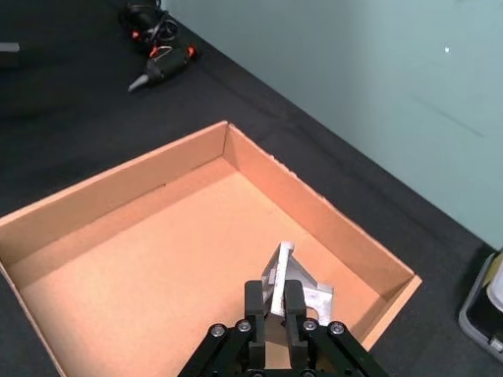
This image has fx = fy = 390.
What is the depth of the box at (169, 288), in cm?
25.7
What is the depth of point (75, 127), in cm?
36.6
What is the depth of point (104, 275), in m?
0.262
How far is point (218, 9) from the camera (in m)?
0.910
